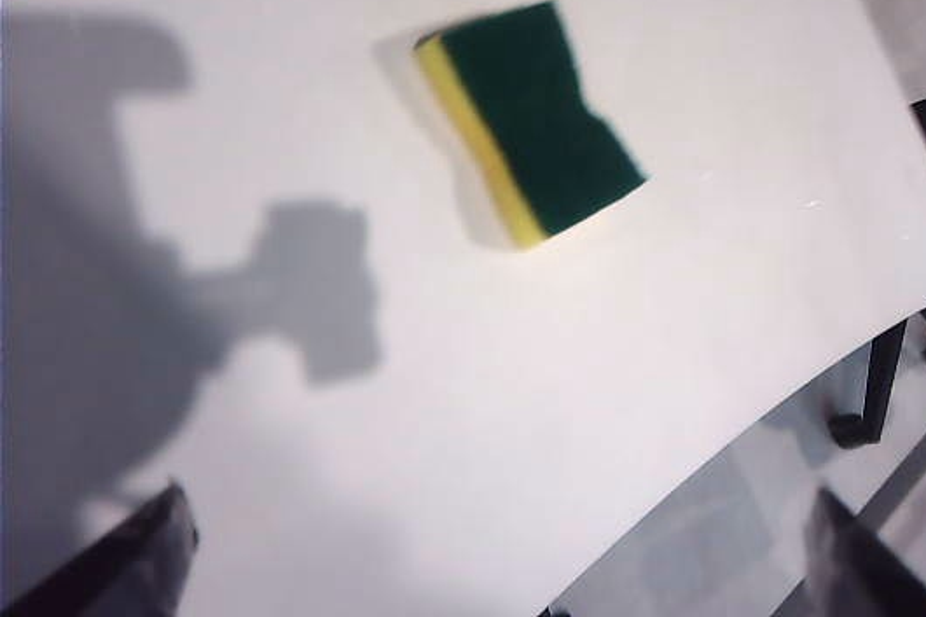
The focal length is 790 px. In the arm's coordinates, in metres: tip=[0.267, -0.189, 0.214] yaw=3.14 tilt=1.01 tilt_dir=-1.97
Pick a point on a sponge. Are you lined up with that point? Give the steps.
Sponge: pixel (525, 119)
Where the gripper would land if lowered vertically: (201, 520)
Gap right in the image ≈ 0.102 m
Gap up in the image ≈ 0.171 m
Image right, in the arm's axes = (cos(yaw), sin(yaw)) = (cos(3.14), sin(3.14)) = (-1.000, 0.002)
Image up, in the arm's axes = (-sin(yaw), cos(yaw)) = (-0.002, -1.000)
Move = gap right * image right + gap up * image up = 0.102 * (-1.000, 0.002) + 0.171 * (-0.002, -1.000) = (-0.102, -0.171) m
Target = tip + move = (0.267, -0.189) + (-0.102, -0.171) = (0.165, -0.360) m
Length of the move = sqrt((-0.102)^2 + (-0.171)^2) = 0.199 m
Lined up (within 0.02 m)? 0.199 >= 0.02, so no
